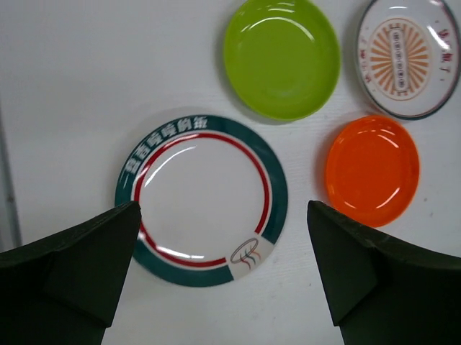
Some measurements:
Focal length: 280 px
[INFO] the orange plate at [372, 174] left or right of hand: Right.
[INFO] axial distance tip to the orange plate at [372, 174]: 16.4cm.
